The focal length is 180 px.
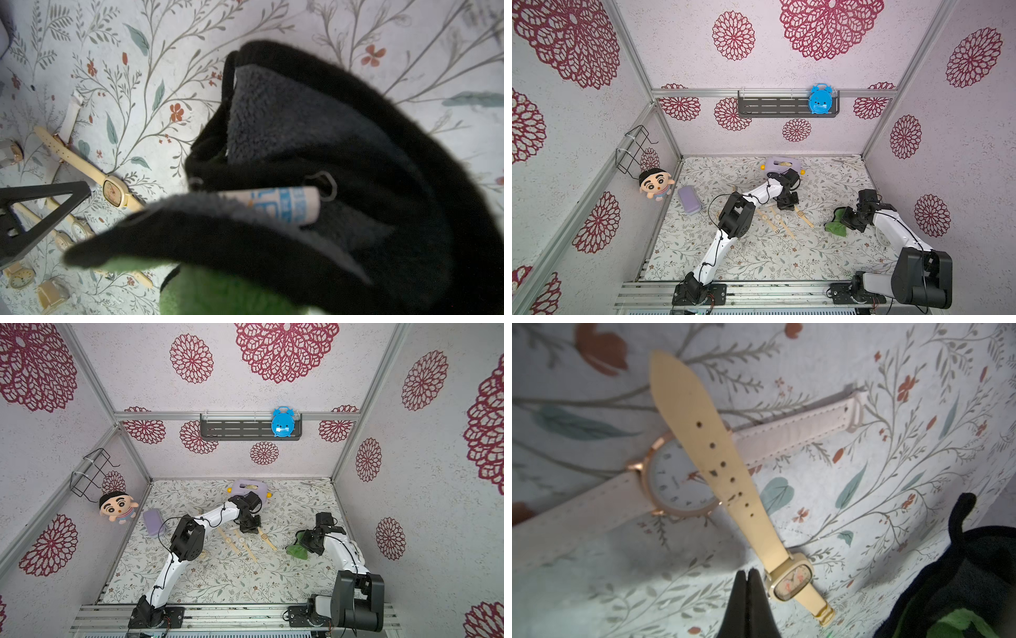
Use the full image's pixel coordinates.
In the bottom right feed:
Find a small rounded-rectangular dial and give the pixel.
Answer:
(795,580)

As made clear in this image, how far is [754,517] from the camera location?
0.289ft

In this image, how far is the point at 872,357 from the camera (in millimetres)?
82

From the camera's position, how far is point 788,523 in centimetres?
10.5

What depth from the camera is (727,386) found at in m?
0.06

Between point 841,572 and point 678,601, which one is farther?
point 841,572

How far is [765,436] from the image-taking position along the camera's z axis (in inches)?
2.93

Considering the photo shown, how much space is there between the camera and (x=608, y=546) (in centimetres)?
6.8

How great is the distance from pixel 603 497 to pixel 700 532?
3.9cm

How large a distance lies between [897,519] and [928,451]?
0.06 metres

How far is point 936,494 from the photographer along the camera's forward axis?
0.18 meters

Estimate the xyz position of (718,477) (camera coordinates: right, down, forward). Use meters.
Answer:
(-0.014, -0.001, 0.073)

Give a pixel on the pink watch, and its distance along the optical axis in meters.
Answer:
(675, 484), 0.068 meters

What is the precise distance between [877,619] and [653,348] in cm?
42.8

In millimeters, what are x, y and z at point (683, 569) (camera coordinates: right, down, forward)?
(-34, 41, 87)

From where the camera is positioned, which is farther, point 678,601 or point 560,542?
point 678,601

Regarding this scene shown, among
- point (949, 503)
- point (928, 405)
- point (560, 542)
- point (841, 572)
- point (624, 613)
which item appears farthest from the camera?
point (949, 503)

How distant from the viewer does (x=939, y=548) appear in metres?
0.27

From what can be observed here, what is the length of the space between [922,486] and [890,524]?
0.04 meters
